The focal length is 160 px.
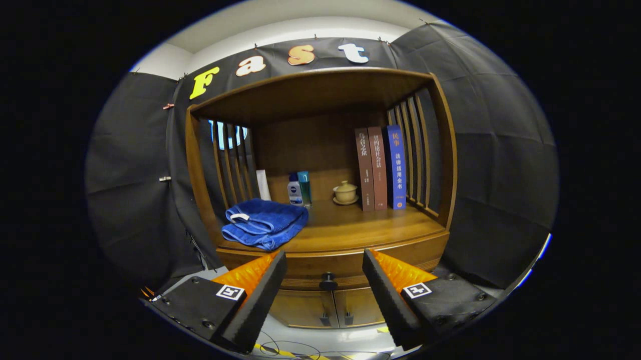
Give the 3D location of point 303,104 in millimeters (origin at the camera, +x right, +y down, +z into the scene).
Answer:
(-57, -267, 409)

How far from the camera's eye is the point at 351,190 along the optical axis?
52.4cm

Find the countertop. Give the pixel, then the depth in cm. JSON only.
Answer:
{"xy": [360, 228], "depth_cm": 36.7}

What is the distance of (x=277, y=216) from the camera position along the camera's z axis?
37.1 centimetres

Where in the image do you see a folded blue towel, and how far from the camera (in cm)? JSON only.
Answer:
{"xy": [265, 222], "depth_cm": 33.7}

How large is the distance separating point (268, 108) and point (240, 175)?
253mm

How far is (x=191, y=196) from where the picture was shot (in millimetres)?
954

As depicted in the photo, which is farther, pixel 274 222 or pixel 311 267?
pixel 274 222

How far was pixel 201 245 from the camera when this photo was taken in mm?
1045

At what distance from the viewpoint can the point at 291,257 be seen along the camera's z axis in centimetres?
28.8

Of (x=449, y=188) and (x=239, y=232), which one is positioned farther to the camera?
(x=239, y=232)

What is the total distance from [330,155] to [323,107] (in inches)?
8.38

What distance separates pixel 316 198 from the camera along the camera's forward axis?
25.35 inches

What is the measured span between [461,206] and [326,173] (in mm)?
765

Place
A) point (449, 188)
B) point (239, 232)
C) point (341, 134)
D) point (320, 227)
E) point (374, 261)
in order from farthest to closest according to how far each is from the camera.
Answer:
point (341, 134) → point (320, 227) → point (239, 232) → point (449, 188) → point (374, 261)

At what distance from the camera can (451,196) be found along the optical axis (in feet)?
0.83

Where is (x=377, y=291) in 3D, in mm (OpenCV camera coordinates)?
(37, 84, 88)

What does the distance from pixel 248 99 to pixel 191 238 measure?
1.43 metres

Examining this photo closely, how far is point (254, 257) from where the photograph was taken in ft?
0.96

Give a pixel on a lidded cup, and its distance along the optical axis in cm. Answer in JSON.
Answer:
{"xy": [345, 192], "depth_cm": 52.4}
